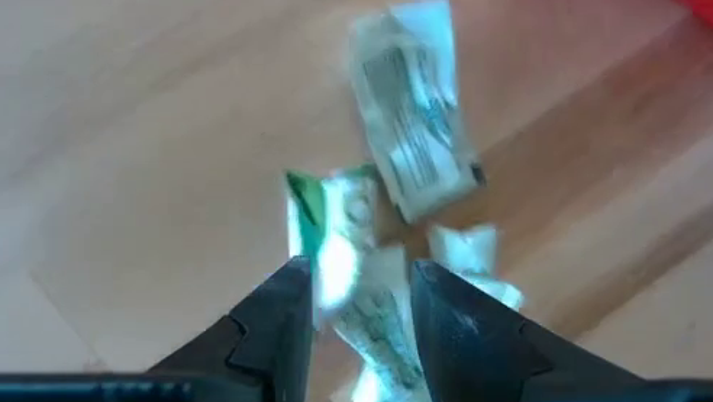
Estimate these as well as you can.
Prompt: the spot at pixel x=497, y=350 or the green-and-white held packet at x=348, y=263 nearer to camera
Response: the spot at pixel x=497, y=350

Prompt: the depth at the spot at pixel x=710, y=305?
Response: 20.7 cm

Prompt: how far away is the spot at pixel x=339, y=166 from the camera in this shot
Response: 14.0 cm

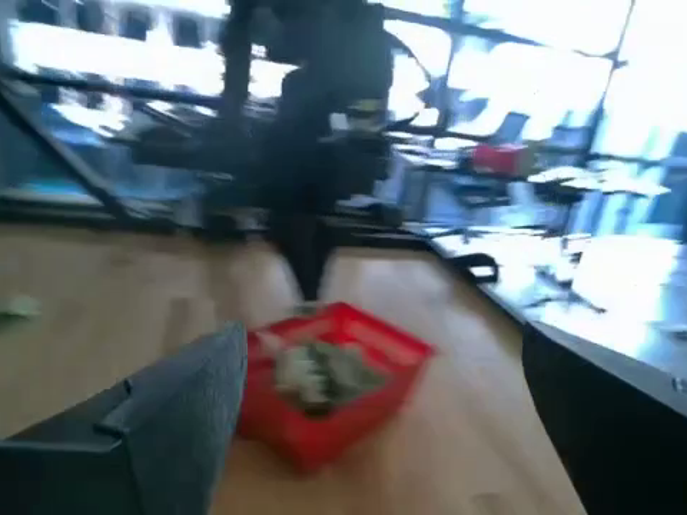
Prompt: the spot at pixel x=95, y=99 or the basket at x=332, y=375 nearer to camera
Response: the basket at x=332, y=375

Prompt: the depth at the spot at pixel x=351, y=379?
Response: 35.9 cm

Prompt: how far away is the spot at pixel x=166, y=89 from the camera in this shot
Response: 238.9 cm

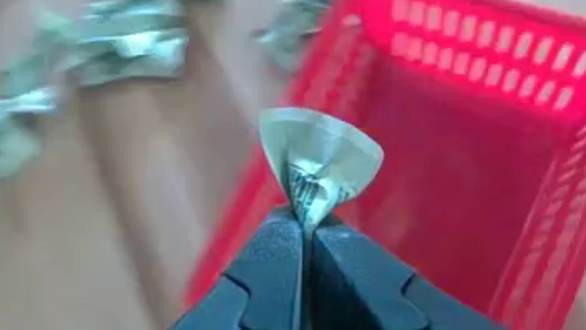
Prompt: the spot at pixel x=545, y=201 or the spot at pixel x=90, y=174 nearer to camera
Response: the spot at pixel x=545, y=201

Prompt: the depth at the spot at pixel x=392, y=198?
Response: 23.9 cm

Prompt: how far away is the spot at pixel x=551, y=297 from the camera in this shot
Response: 17.5 cm

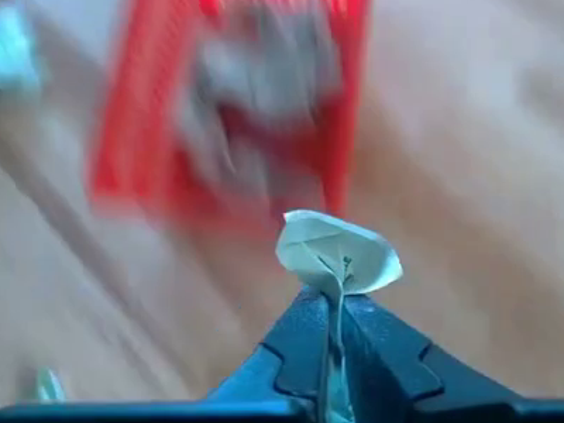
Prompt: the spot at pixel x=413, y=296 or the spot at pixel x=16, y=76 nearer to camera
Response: the spot at pixel x=413, y=296

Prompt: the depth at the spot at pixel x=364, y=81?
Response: 24.5 cm

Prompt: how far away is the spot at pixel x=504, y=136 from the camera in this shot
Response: 22.4 cm

